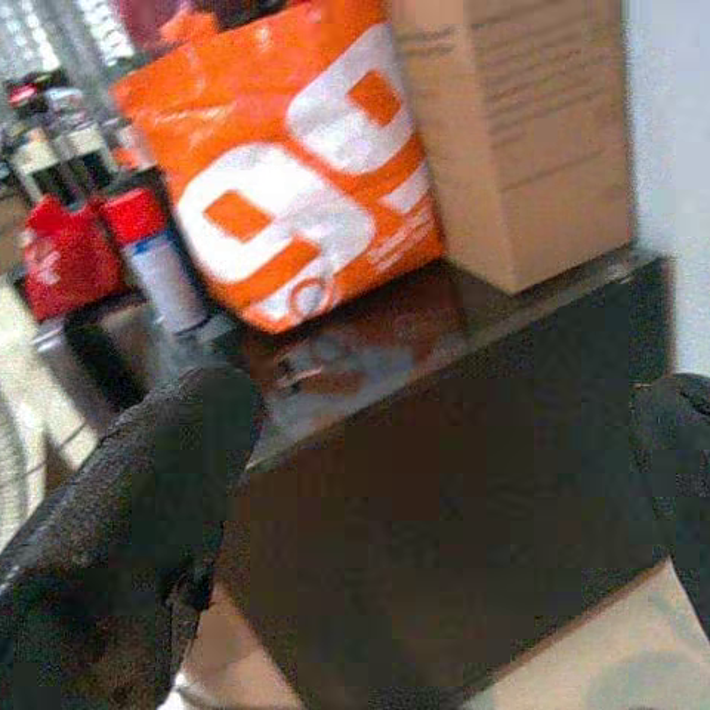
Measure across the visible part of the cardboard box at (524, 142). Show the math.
Real span ~ 20.9 cm
Endpoints: (426, 147), (624, 137)
Apparent span = sqrt((624 - 426)**2 + (147 - 137)**2) = 198 px
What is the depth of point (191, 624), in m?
0.075
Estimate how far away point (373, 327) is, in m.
0.670
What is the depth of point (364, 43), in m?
0.617
